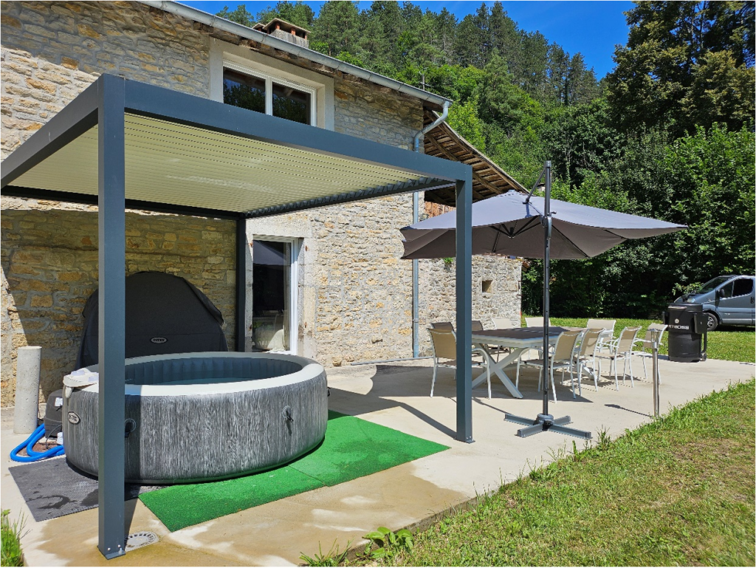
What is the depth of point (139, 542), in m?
2.551
